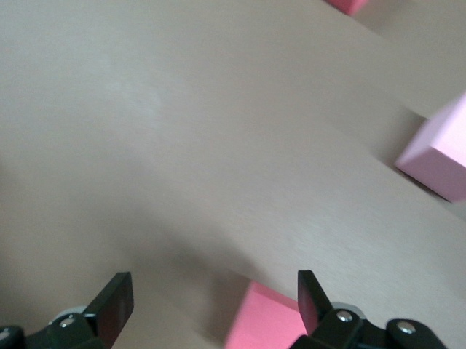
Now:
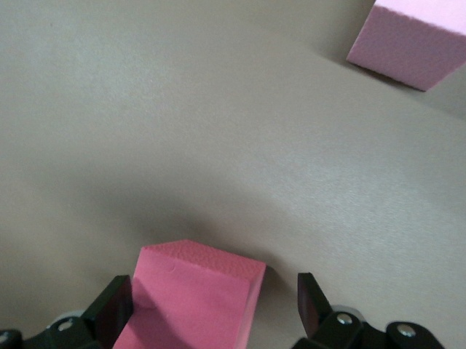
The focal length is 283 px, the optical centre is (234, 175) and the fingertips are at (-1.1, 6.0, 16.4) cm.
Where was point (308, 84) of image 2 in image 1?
[364, 178]
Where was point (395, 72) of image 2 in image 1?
[432, 185]
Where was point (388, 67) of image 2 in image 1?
[427, 180]
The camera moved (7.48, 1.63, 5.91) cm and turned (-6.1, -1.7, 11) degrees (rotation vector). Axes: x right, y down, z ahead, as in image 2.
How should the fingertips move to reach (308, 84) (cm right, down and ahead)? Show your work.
Same point in image 1: (364, 178)
Lens distortion: small
Without the rotation = (364, 178) rotated by (6.1, 1.7, -11) degrees = (371, 121)
Disparity in x = 371 − 308 = 63 px
Pixels from centre = 371 − 234 = 137 px
Depth = (focal length × move right − pixels from centre × move ahead) ÷ disparity = (283 × 7.48 − 137 × 5.91) ÷ 63 = (2116.84 − 809.67) ÷ 63 = 1307.17 ÷ 63 = 20.7 cm
Right of the camera = (x − centre x) × depth ÷ focal length = (308 − 234) × 20.7 ÷ 283 = 5.4 cm
Down from the camera = (y − centre y) × depth ÷ focal length = (84 − 175) × 20.7 ÷ 283 = -6.7 cm
From the fingertips = (right, down, depth) − fingertips = (5.4, -6.7, 20.7) − (-1.1, 6.0, 16.4) = (6.5, -12.7, 4.3) cm
Between the fingers? no
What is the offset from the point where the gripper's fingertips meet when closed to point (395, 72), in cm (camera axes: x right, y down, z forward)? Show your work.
Same point in image 1: (432, 185)
Lens distortion: small
Without the rotation = (432, 185) rotated by (6.1, 1.7, -11) degrees = (442, 115)
Disparity in x = 442 − 395 = 47 px
Pixels from centre = 442 − 234 = 208 px
Depth = (focal length × move right − pixels from centre × move ahead) ÷ disparity = (283 × 7.48 − 208 × 5.91) ÷ 47 = (2116.84 − 1229.28) ÷ 47 = 887.56 ÷ 47 = 18.9 cm
Right of the camera ≈ 10.9 cm
Down from the camera ≈ -7.0 cm
From the fingertips = (right, down, depth) − fingertips = (10.9, -7.0, 18.9) − (-1.1, 6.0, 16.4) = (12.0, -13.0, 2.5) cm
Between the fingers? no
